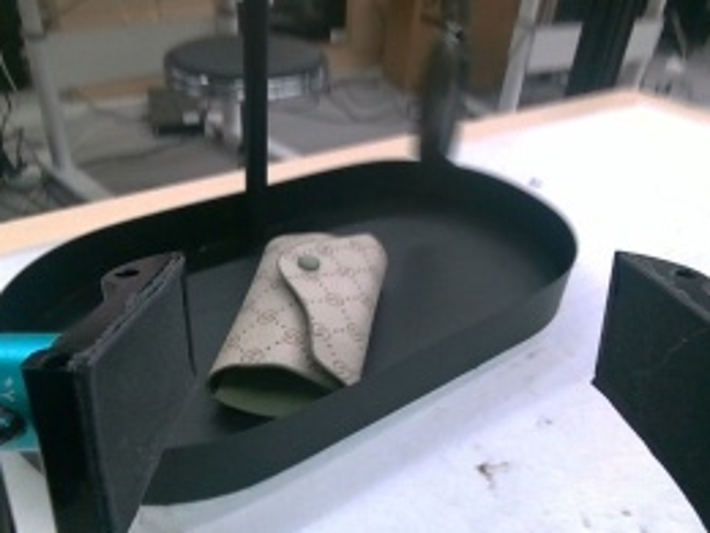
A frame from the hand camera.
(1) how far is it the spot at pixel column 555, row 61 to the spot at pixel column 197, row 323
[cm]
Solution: I'd say 232.3 cm.
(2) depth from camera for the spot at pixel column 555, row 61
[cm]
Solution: 229.0 cm, roughly.
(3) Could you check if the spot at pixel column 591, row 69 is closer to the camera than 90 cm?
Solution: No
